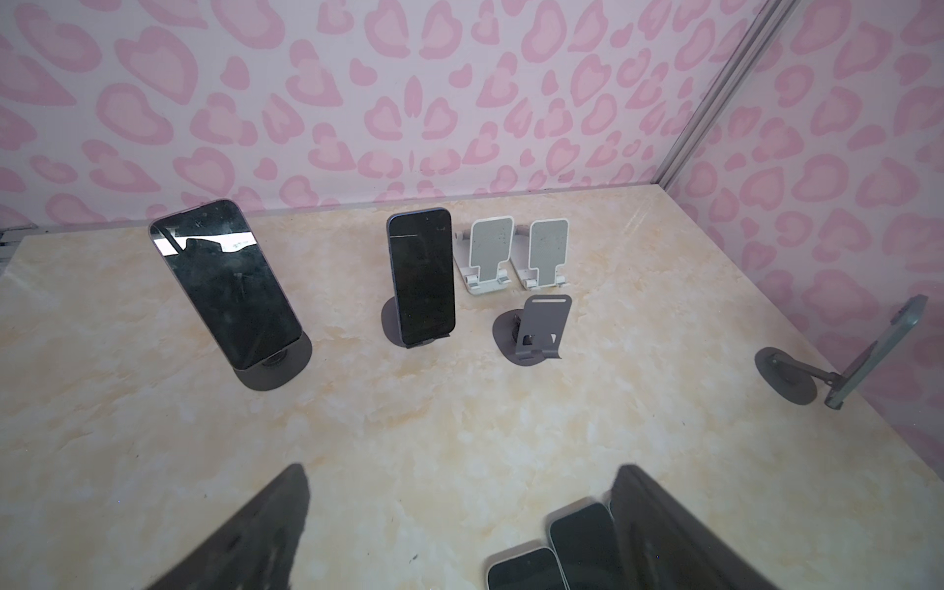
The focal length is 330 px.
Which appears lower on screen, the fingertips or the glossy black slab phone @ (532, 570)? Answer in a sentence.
In the camera image, the glossy black slab phone @ (532, 570) appears lower than the fingertips.
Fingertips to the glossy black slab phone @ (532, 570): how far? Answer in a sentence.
The glossy black slab phone @ (532, 570) is 29.5 centimetres away.
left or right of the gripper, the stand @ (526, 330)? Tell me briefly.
The stand @ (526, 330)? right.
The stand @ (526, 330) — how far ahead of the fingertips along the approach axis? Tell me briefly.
27.6 centimetres forward.
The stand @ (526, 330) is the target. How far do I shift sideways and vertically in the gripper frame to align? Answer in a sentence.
In the gripper frame, pointing the fingers straight at the stand @ (526, 330) calls for a shift of 8.5 centimetres right and 12.7 centimetres down.
